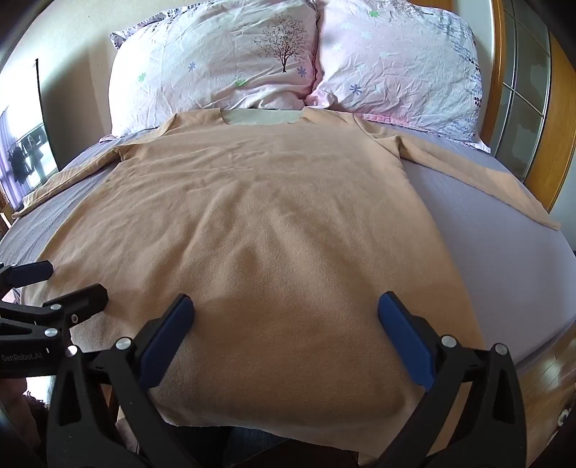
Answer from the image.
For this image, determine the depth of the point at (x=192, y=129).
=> Approx. 0.353 m.
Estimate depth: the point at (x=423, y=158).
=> Approx. 0.249 m.
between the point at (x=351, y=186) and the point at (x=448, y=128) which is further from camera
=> The point at (x=448, y=128).
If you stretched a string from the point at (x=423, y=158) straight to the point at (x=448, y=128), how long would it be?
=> Approx. 0.276 m.
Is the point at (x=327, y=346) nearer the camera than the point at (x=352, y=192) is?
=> Yep.
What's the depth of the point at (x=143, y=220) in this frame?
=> Approx. 0.168 m.
